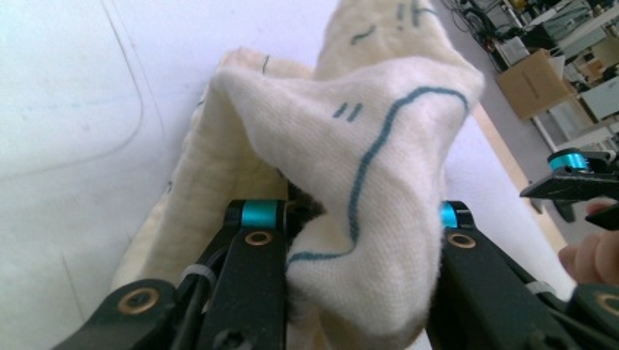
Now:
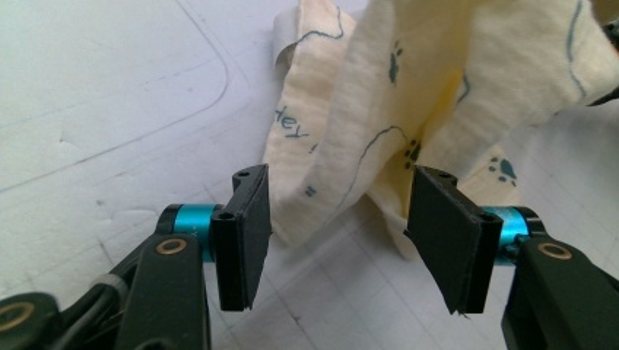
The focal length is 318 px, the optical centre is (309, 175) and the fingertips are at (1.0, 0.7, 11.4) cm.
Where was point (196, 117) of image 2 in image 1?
[82, 165]
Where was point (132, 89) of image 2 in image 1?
[4, 113]
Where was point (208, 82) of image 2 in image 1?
[113, 123]
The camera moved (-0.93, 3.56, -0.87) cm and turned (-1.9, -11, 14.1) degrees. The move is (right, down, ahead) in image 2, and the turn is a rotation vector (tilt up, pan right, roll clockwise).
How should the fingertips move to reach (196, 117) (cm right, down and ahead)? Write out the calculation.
Match in image 1: (82, 165)
Lens distortion: small
Without the rotation = (82, 165) rotated by (1.9, 11, -14.1) degrees = (166, 199)
Disparity in y = 199 − 117 = 82 px
Pixels from centre = 199 − 175 = 24 px
Depth = (focal length × move down − pixels from centre × move ahead) ÷ disparity = (318 × 3.56 − 24 × (-0.87)) ÷ 82 = (1132.08 − (-20.88)) ÷ 82 = 1152.96 ÷ 82 = 14.1 cm
Right of the camera = (x − centre x) × depth ÷ focal length = (196 − 309) × 14.1 ÷ 318 = -5.0 cm
Down from the camera = (y − centre y) × depth ÷ focal length = (117 − 175) × 14.1 ÷ 318 = -2.6 cm
From the fingertips = (right, down, depth) − fingertips = (-5.0, -2.6, 14.1) − (1.0, 0.7, 11.4) = (-6.0, -3.3, 2.7) cm
Between the fingers? no
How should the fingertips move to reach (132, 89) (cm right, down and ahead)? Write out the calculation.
Match in image 1: (4, 113)
Lens distortion: small
Without the rotation = (4, 113) rotated by (1.9, 11, -14.1) degrees = (97, 171)
Disparity in y = 171 − 89 = 82 px
Pixels from centre = 171 − 175 = -4 px
Depth = (focal length × move down − pixels from centre × move ahead) ÷ disparity = (318 × 3.56 − (-4) × (-0.87)) ÷ 82 = (1132.08 − 3.48) ÷ 82 = 1128.6 ÷ 82 = 13.8 cm
Right of the camera = (x − centre x) × depth ÷ focal length = (132 − 309) × 13.8 ÷ 318 = -7.7 cm
Down from the camera = (y − centre y) × depth ÷ focal length = (89 − 175) × 13.8 ÷ 318 = -3.7 cm
From the fingertips = (right, down, depth) − fingertips = (-7.7, -3.7, 13.8) − (1.0, 0.7, 11.4) = (-8.7, -4.4, 2.4) cm
Between the fingers? no
